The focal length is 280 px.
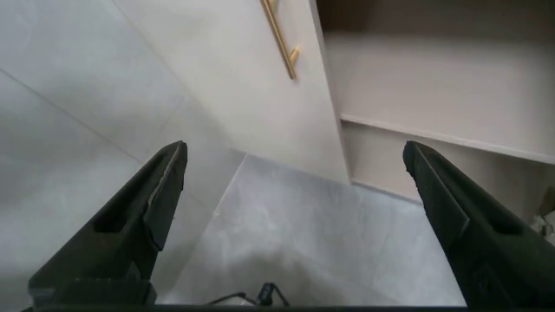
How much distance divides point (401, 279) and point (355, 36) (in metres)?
0.614

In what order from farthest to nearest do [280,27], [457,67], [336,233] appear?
[336,233]
[457,67]
[280,27]

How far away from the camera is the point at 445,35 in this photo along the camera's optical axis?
0.563 metres

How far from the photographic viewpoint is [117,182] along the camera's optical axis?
66.6cm

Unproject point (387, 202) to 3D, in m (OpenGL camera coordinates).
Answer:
(0.326, -0.140, -0.838)

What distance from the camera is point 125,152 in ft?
2.156

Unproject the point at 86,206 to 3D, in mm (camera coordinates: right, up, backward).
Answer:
(-418, -115, -625)

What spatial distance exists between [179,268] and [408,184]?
765 millimetres

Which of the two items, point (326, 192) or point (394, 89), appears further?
point (326, 192)

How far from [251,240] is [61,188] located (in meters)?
0.543

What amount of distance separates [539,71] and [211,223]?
0.934 metres

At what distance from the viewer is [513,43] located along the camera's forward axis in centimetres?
51.0

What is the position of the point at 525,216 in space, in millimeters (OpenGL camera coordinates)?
(505, -125, -576)

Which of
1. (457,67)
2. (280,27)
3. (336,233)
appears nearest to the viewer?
(280,27)

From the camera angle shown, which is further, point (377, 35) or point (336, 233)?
point (336, 233)

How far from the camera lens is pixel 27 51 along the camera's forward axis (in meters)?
0.455

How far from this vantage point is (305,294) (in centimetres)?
79.7

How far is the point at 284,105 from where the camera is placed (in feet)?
1.854

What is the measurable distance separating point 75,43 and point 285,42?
385 mm

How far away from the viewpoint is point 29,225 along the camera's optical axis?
1.814ft

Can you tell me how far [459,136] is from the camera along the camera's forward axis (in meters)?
0.462

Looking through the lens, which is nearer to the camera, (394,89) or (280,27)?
(280,27)

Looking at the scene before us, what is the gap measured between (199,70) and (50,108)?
0.276 meters
